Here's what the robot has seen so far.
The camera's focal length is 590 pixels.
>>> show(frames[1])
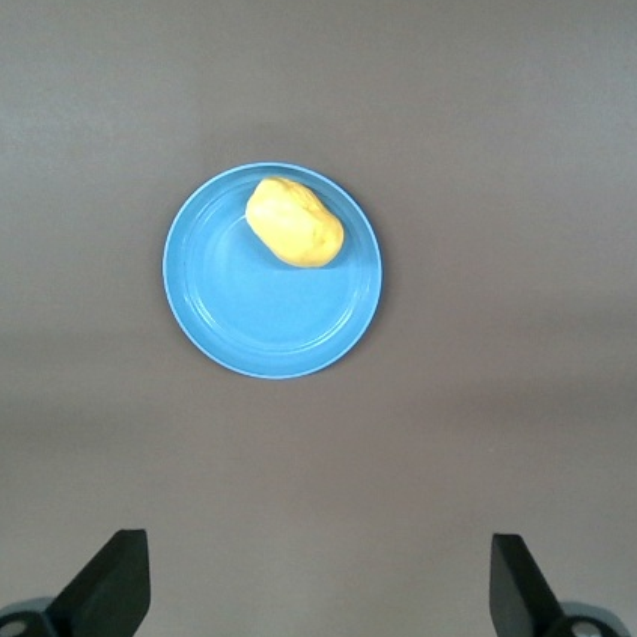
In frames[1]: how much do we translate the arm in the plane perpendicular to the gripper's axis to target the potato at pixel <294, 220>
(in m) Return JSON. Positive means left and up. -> {"left_m": 0.044, "up_m": 0.117}
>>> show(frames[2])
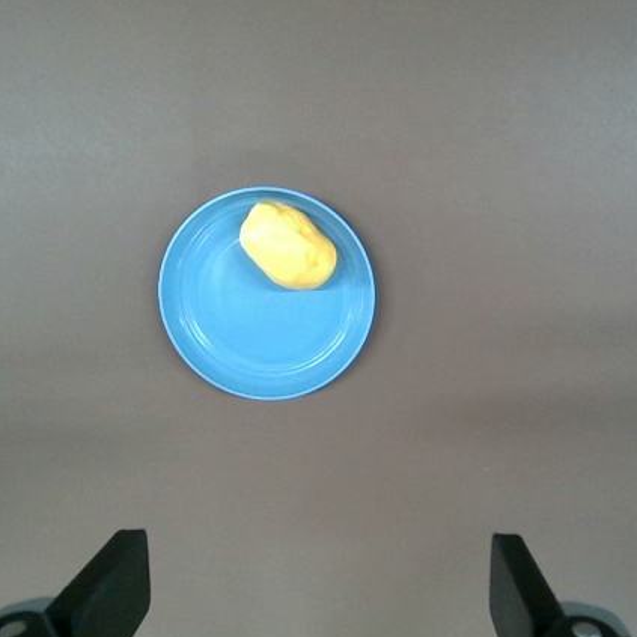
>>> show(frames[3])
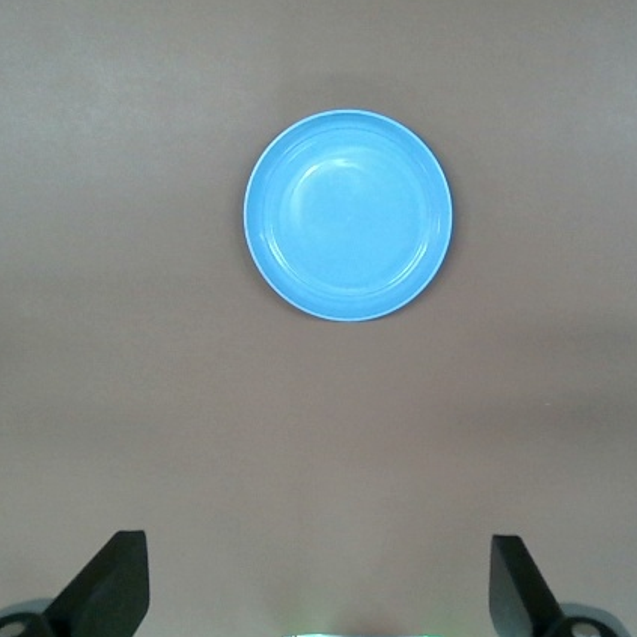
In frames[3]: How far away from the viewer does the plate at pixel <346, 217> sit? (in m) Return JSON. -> {"answer_m": 0.571}
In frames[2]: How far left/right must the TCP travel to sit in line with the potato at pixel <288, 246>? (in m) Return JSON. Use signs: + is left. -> {"left_m": 0.050}
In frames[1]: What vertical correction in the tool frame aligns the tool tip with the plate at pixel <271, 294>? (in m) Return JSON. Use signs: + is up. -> {"up_m": 0.053}
